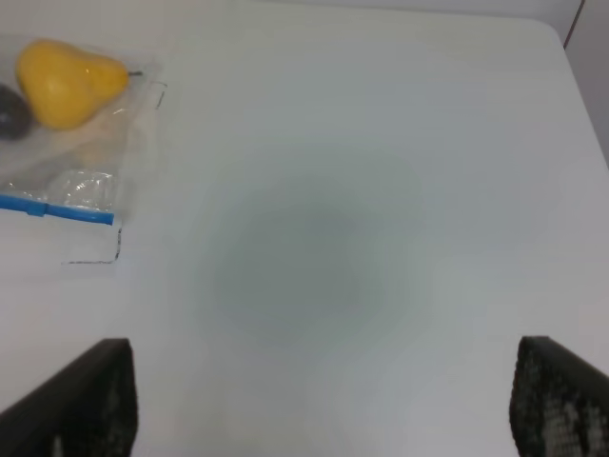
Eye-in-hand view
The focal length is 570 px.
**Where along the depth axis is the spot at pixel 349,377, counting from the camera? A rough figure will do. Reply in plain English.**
Along the camera's viewing axis, the spot at pixel 349,377 is 37 cm out.

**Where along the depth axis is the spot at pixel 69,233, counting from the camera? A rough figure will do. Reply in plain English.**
The range from the camera to the spot at pixel 69,233 is 46 cm.

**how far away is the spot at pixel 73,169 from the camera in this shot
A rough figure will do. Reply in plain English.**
From the viewpoint of this photo, the spot at pixel 73,169 is 50 cm away.

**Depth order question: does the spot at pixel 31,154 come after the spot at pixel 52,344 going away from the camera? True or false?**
True

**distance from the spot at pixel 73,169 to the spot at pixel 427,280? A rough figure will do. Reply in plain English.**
Between the spot at pixel 73,169 and the spot at pixel 427,280, the distance is 31 cm.

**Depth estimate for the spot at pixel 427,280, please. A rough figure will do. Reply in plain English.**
The spot at pixel 427,280 appears at a camera distance of 42 cm.

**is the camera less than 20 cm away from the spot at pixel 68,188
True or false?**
False

